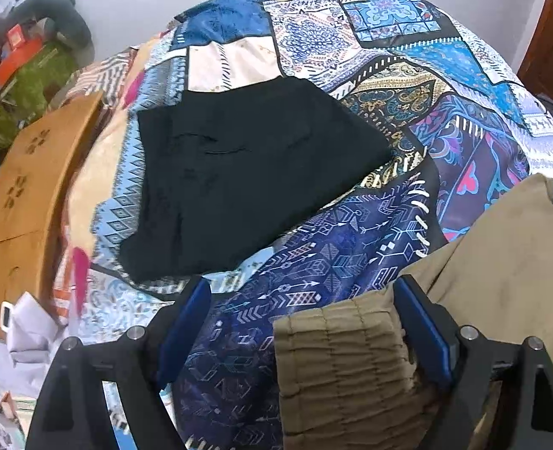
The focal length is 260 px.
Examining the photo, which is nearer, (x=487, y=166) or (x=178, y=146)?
(x=487, y=166)

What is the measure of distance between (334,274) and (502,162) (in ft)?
0.63

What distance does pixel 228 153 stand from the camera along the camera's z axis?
279 millimetres

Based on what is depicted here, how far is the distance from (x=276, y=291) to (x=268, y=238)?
0.06m

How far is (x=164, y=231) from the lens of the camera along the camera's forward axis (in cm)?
22.2

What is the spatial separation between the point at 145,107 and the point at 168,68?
9.6 centimetres

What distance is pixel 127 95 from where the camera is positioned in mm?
363

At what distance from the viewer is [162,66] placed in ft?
1.15

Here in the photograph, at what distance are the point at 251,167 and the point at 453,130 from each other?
0.19 meters

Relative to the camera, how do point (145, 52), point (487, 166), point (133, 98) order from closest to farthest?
point (487, 166) → point (133, 98) → point (145, 52)

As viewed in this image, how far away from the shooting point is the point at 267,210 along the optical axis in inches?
8.91

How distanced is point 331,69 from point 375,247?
0.33 metres

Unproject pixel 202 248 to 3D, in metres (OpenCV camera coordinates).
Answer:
(-0.064, 0.020, 0.216)

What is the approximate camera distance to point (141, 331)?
0.07 meters

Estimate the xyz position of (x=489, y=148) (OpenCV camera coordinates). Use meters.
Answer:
(0.189, -0.066, 0.167)

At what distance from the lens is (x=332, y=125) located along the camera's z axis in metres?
0.26

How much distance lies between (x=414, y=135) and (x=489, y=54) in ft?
1.39

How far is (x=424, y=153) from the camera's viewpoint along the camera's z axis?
0.16 m

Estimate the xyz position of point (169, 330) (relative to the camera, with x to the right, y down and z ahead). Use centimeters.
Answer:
(-3.5, 3.5, 7.6)

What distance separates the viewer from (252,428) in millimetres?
122

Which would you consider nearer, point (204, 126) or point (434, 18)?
point (204, 126)

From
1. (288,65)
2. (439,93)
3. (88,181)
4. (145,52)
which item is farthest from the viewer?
(145,52)
